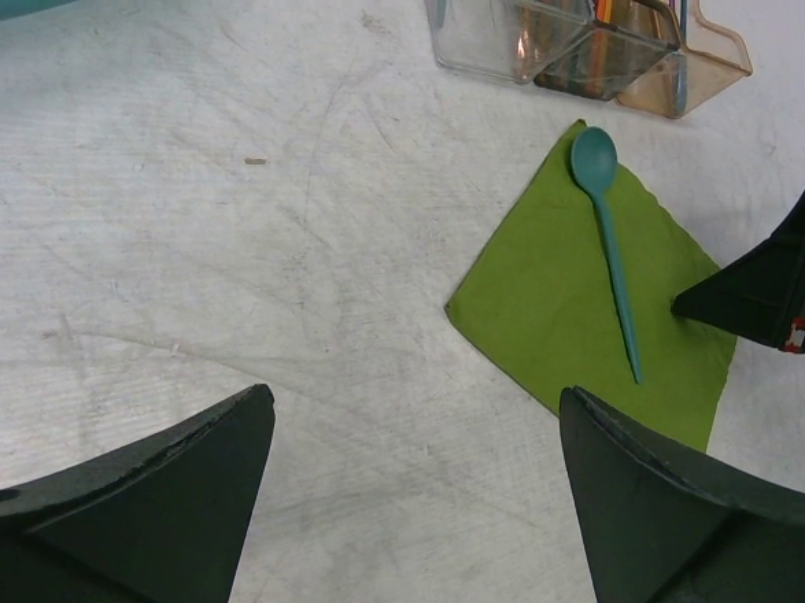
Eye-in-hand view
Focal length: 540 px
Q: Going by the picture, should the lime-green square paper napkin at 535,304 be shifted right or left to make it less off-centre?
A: left
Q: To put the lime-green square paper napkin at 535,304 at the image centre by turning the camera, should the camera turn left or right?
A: right
